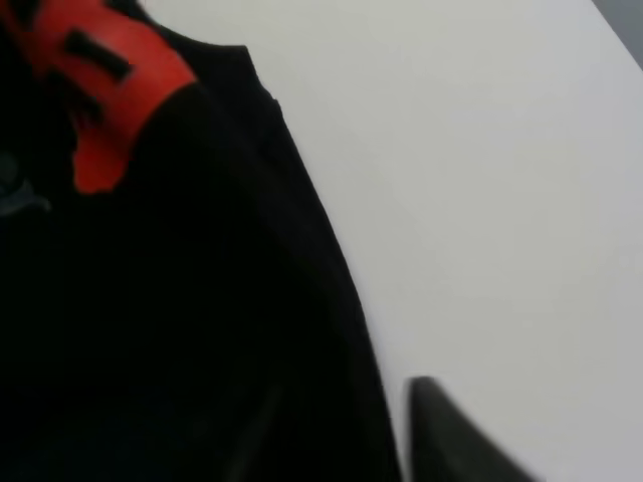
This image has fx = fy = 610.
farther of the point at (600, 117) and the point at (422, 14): The point at (600, 117).
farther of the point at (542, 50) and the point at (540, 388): The point at (542, 50).
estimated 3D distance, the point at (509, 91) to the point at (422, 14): 5.1cm.
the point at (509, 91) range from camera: 26.5cm.
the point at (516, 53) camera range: 27.2cm.
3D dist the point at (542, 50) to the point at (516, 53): 1.7cm.
